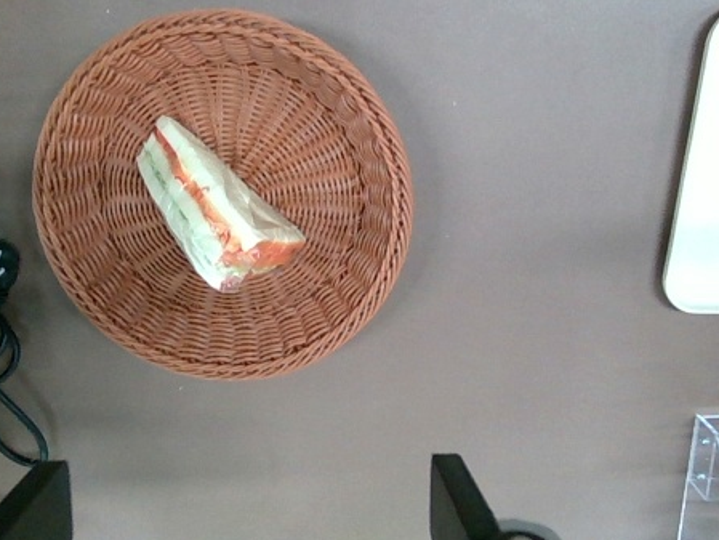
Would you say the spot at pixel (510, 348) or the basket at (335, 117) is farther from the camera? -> spot at pixel (510, 348)
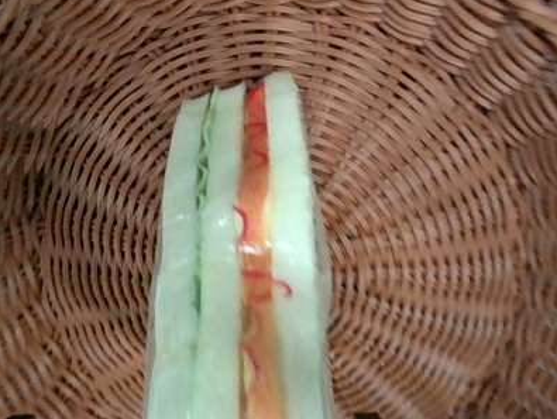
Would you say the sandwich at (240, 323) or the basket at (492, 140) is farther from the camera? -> basket
